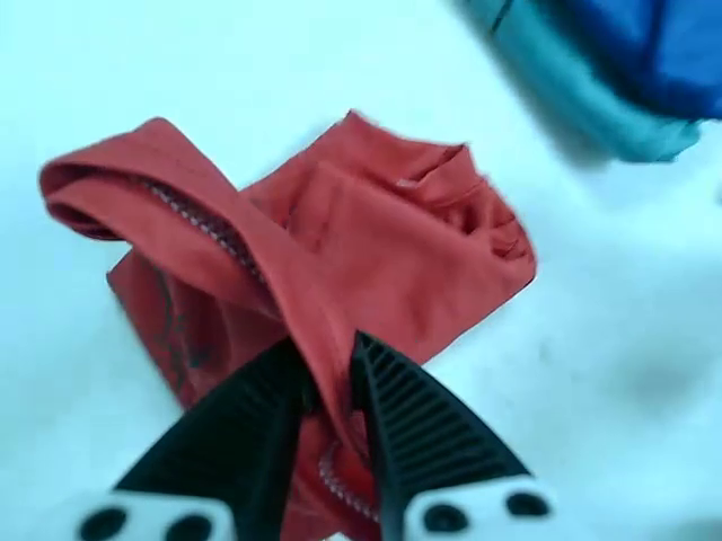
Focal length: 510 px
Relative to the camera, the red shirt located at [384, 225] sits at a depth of 22.1 centimetres.
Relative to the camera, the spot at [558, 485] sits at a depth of 25.0 centimetres.
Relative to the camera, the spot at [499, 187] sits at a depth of 24.4 centimetres.
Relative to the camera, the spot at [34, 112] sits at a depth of 24.7 centimetres.
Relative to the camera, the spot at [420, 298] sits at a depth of 22.2 centimetres.
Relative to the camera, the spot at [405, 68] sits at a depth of 24.3 centimetres.
